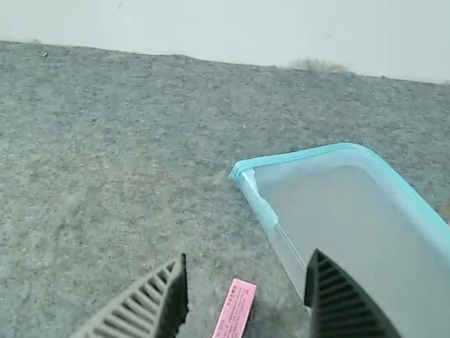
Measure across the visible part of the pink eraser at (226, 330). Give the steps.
Actual size ≈ 1.5 cm
Endpoints: (216, 327), (242, 335)
Size in pixels = sqrt((242 - 216)^2 + (335 - 327)^2) = 27 px
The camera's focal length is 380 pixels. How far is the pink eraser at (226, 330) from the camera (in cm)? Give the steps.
Distance from the camera = focal length * actual size / size in pixels = 380 * 1.5 / 27 = 21.1 cm
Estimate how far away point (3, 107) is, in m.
0.34
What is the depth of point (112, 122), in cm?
32.7
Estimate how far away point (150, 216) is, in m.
0.27
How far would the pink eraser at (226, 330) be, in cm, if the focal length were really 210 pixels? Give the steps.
Distance from the camera = focal length * actual size / size in pixels = 210 * 1.5 / 27 = 11.7 cm
